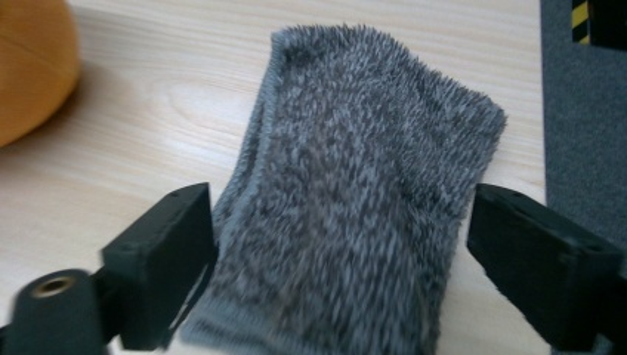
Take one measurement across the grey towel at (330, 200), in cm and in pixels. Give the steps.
Physical size ≈ 10.6 cm
Opposite edges: (234, 171), (456, 240)
Size in pixels = √((456 - 234)² + (240 - 171)²) = 232 px
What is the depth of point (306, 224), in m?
0.121
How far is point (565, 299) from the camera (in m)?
0.062
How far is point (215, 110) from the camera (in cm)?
18.5
